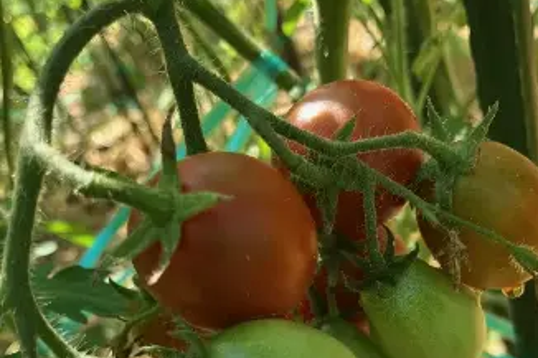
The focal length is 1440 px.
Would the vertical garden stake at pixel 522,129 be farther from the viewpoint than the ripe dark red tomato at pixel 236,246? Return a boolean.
True
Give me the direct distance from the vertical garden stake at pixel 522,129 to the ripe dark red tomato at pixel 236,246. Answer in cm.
Looks like 17.6 centimetres.
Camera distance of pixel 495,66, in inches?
That's 18.6 inches.
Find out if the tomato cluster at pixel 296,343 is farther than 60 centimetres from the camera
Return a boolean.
False
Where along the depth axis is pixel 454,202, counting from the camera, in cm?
The depth is 36.4 centimetres.
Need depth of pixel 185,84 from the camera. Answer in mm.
Roughly 347 millimetres.
